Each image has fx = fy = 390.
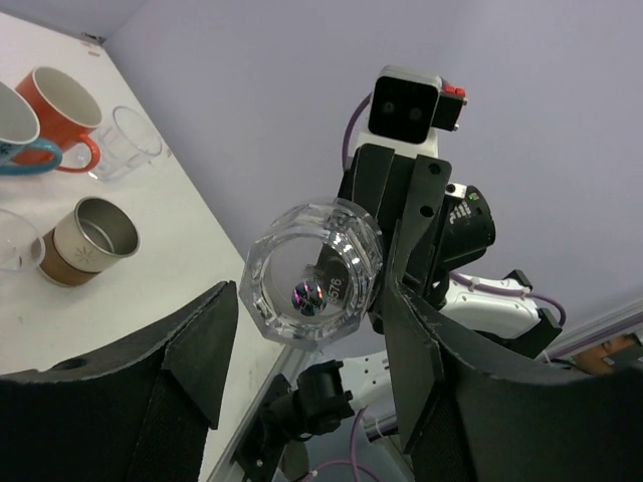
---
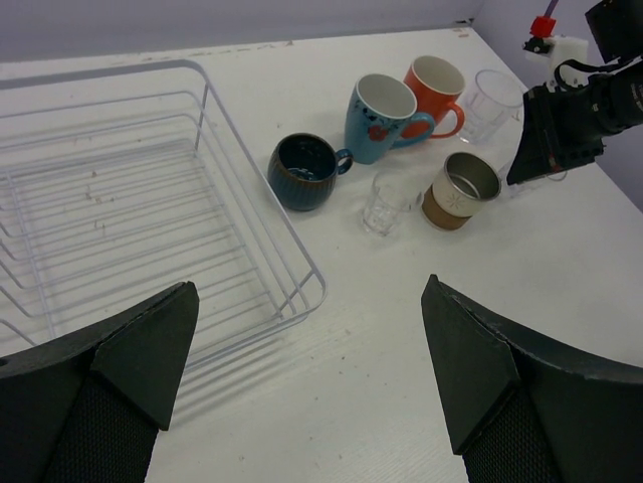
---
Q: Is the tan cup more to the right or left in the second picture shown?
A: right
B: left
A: A
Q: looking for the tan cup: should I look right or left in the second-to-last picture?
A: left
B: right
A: A
